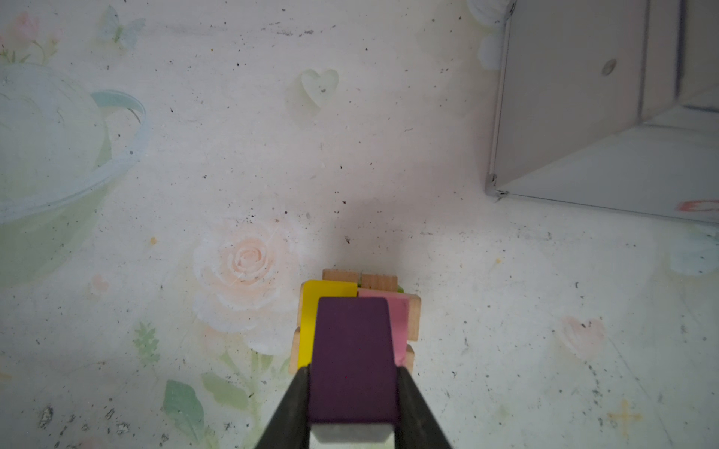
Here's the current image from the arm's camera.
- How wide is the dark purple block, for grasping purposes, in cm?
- 2.9 centimetres
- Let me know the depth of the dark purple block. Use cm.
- 8.6 centimetres
